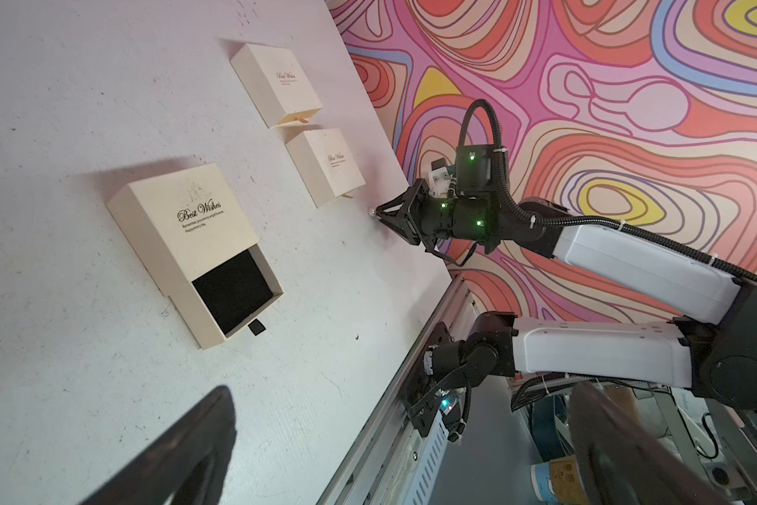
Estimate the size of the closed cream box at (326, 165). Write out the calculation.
Real size ≈ 9.1 cm
Edges: (309, 130), (341, 195)
Apparent size = sqrt((341 - 309)^2 + (195 - 130)^2) = 72 px
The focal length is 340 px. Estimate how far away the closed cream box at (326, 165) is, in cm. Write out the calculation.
Distance from the camera = focal length * real size / apparent size = 340 * 9.1 / 72 = 43.0 cm
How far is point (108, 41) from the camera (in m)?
0.30
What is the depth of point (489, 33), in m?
0.69
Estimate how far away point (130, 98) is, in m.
0.30
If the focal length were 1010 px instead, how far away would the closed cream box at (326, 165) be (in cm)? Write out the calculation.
Distance from the camera = focal length * real size / apparent size = 1010 * 9.1 / 72 = 127.7 cm
